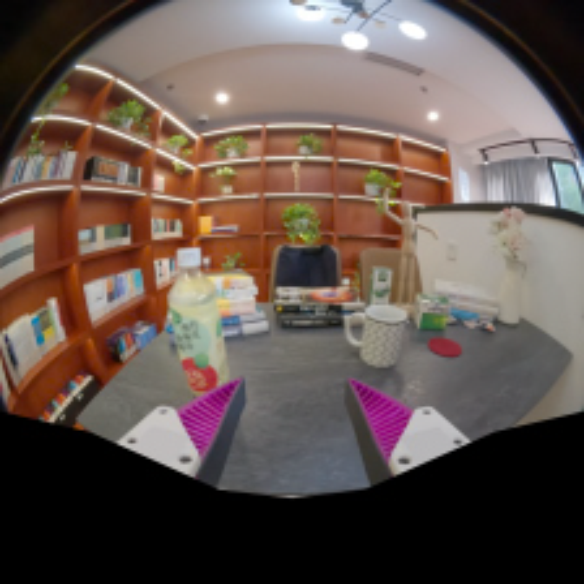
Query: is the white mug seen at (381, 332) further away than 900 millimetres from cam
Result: No
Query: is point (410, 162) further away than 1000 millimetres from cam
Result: Yes
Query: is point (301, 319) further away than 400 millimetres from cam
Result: Yes
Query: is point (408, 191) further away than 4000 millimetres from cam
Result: No
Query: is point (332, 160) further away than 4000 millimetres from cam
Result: No
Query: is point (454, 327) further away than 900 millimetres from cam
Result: No
